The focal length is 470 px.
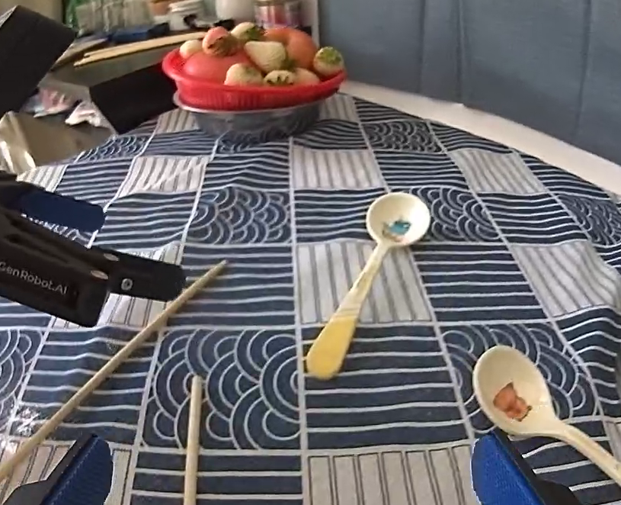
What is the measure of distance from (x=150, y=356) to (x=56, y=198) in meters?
0.12

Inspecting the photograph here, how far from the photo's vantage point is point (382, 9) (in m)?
0.55

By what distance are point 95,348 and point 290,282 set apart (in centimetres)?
11.7

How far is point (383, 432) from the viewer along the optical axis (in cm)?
19.1

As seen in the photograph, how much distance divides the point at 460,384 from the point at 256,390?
0.321ft

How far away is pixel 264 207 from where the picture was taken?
34.4 cm

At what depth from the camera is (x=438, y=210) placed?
34.1cm

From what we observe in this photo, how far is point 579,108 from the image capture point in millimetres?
433

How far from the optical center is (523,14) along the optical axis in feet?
1.40

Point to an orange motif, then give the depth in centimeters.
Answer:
[555,434], 17.6 centimeters

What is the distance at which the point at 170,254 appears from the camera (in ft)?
0.96

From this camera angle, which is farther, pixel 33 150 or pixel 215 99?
pixel 33 150

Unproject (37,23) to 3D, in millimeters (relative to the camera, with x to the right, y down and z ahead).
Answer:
(-97, -88, 136)

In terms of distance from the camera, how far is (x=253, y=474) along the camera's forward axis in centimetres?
17.4

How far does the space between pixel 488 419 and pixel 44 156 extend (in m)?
0.97

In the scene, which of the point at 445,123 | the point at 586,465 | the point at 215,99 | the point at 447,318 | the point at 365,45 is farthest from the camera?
the point at 365,45

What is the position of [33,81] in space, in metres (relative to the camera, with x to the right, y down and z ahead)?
(-0.101, -0.067, 0.144)

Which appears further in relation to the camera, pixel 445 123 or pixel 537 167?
pixel 445 123
